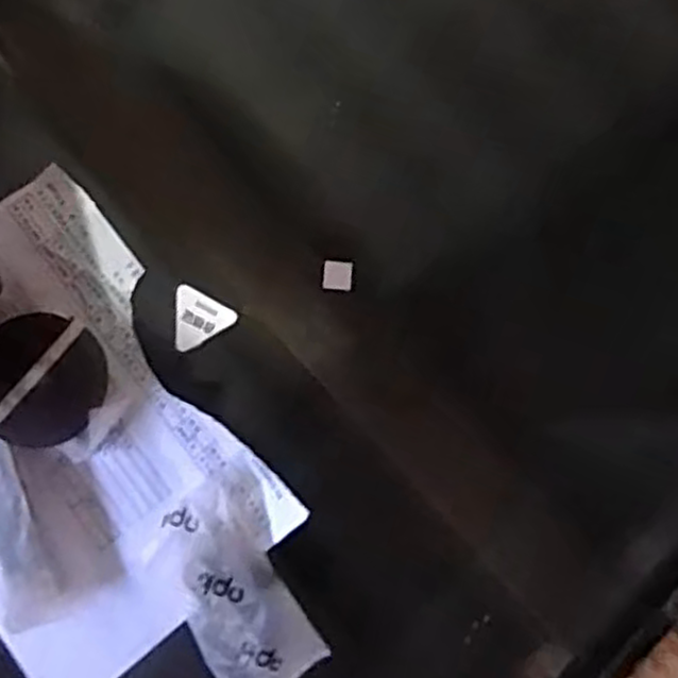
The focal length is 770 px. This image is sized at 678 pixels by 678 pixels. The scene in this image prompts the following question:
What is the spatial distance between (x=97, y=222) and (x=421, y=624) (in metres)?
0.502

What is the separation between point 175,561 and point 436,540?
1.224 ft

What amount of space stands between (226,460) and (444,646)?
14.35 inches

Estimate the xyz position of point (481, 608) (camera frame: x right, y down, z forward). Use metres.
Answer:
(0.127, 0.245, 0.790)

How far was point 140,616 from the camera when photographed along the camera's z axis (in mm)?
509

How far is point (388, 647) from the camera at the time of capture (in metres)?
0.789

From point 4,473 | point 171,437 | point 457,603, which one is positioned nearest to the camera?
point 4,473

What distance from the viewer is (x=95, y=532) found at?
514 millimetres

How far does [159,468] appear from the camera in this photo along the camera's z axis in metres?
0.525

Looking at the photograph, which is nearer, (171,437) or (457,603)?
(171,437)

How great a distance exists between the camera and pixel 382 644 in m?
0.791

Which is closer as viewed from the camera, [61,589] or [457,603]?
[61,589]

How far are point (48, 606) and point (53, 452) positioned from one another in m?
0.092

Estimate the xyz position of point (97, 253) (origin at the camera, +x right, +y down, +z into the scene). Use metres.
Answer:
(-0.169, -0.059, 0.520)

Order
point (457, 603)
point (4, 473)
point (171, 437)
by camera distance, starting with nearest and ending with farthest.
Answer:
point (4, 473), point (171, 437), point (457, 603)

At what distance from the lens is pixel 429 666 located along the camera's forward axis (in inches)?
30.54

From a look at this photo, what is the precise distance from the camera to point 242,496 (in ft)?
1.721

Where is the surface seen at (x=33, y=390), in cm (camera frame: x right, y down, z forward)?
(-19.4, 3.2, 48.0)

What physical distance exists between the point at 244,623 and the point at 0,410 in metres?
0.201

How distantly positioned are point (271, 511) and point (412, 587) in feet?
1.095

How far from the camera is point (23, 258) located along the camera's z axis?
51.8 cm

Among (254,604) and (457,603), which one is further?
(457,603)

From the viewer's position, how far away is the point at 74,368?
1.596 feet
